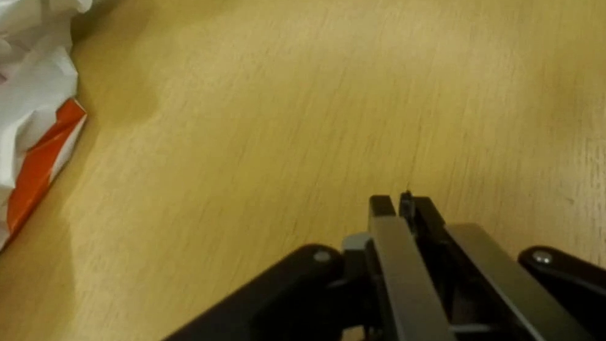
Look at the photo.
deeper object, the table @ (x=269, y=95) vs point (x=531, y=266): the table @ (x=269, y=95)
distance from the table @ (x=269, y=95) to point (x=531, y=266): 26.0 centimeters
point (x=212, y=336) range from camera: 8.9 centimeters
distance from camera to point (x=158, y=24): 40.2 centimeters
